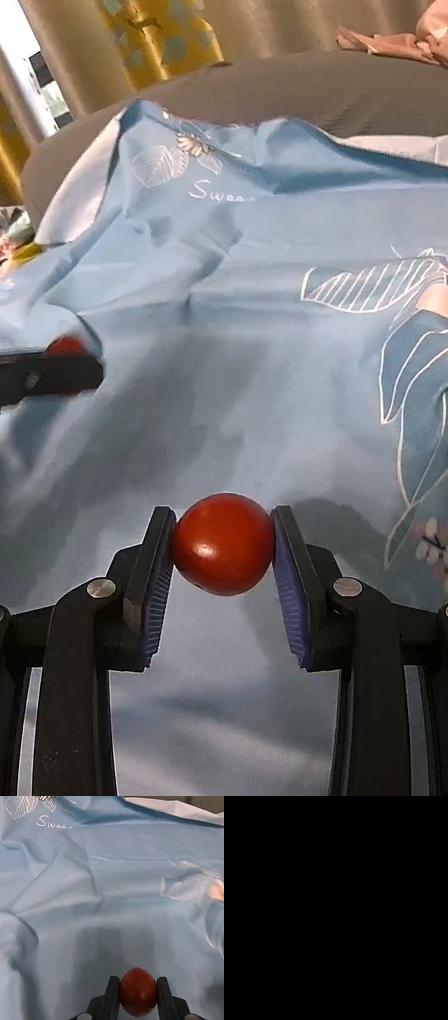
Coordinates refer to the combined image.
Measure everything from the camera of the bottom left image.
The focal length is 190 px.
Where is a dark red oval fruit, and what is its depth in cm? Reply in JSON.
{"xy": [138, 992], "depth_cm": 10.5}
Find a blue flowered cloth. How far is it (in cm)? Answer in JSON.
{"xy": [84, 894], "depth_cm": 22.0}
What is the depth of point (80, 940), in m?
0.217
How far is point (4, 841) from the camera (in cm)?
26.3
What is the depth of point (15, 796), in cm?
25.7
